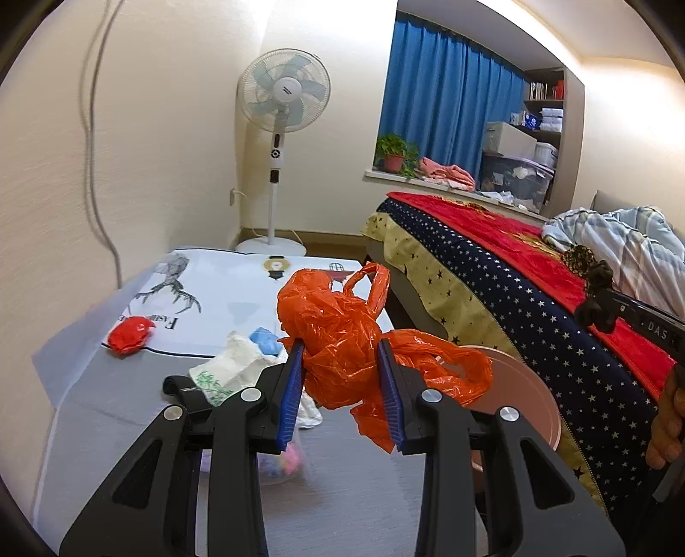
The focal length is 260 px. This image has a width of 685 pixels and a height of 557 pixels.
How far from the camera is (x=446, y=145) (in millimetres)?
2081

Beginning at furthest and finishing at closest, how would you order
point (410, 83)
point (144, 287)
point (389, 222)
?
1. point (410, 83)
2. point (389, 222)
3. point (144, 287)

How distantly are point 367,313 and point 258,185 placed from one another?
151.7 cm

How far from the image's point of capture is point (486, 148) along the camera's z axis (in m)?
2.052

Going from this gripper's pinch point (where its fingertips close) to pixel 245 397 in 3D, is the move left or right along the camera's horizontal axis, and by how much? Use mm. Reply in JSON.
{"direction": "left", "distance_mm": 30}

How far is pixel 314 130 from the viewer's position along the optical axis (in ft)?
4.401

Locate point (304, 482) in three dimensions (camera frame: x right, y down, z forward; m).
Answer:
(-0.036, 0.189, 0.191)

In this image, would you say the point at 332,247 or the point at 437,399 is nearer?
the point at 437,399

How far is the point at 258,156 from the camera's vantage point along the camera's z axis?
1356 millimetres

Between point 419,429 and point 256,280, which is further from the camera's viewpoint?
point 256,280

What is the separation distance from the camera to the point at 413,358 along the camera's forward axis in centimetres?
12.9

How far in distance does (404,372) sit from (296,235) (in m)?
1.599

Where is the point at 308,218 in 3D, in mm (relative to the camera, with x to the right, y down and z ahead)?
(-212, -379, 1602)

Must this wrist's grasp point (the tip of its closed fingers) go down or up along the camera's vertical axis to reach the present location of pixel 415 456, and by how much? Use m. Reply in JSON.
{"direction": "down", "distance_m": 0.152}

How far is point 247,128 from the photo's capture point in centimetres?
126.0

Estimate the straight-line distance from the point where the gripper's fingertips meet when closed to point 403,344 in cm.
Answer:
3.2

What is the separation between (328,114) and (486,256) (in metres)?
1.261

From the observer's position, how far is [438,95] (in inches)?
73.95

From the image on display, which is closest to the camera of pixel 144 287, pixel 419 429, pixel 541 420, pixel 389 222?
pixel 419 429

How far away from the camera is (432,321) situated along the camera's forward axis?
2.284 ft

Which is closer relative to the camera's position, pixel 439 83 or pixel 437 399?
pixel 437 399

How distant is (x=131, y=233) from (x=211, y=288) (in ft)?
0.644

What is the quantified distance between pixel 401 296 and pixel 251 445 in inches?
34.61

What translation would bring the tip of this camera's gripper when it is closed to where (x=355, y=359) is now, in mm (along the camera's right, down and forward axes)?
(6, -2, -25)

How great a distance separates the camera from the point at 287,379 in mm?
85

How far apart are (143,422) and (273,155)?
1270 mm

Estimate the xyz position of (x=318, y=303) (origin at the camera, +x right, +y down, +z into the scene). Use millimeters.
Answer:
(-11, 11, 120)
